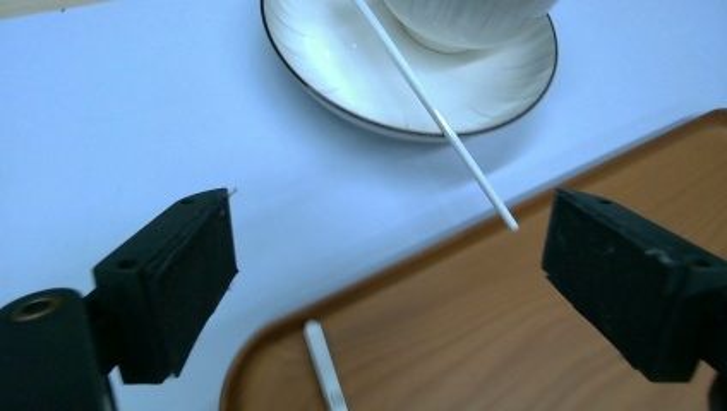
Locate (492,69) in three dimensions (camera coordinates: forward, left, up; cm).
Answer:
(24.3, -8.5, 9.0)

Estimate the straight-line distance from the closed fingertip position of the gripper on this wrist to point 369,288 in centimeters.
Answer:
6.6

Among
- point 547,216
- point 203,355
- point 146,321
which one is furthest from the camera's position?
point 547,216

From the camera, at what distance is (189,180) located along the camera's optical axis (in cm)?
19.0

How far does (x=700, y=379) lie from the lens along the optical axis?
18.6 centimetres

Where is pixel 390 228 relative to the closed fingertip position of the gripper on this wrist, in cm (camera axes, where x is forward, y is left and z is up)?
(8.2, -0.4, -0.5)

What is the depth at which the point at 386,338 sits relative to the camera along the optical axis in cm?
16.9

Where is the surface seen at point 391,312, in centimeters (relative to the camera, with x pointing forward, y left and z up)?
(17.4, -1.3, -5.0)

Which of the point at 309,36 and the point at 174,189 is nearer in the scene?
the point at 174,189

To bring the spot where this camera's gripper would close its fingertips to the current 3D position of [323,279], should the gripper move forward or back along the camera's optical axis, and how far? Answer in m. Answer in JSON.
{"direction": "forward", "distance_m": 0.066}

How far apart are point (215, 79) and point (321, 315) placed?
150 millimetres

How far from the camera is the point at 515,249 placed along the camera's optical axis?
198 mm

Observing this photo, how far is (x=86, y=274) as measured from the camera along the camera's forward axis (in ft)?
0.540

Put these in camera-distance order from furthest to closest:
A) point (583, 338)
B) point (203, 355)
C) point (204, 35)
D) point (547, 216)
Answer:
point (204, 35), point (547, 216), point (583, 338), point (203, 355)

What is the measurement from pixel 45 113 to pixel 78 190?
0.170ft

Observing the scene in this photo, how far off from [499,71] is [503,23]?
50mm

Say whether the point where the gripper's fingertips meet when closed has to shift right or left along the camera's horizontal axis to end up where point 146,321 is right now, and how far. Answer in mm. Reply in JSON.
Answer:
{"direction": "left", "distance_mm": 48}

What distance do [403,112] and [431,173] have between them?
0.041m

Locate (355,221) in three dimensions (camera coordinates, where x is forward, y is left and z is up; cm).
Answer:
(19.4, 0.4, -0.8)

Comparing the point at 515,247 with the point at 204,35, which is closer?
the point at 515,247

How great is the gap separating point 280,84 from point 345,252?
0.363 ft

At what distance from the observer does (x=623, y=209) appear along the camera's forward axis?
82mm

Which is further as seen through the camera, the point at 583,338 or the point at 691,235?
the point at 691,235

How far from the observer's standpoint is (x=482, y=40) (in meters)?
0.208

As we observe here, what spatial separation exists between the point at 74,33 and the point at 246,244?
169 millimetres

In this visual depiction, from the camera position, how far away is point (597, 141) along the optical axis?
0.243m

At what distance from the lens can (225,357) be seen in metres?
0.160
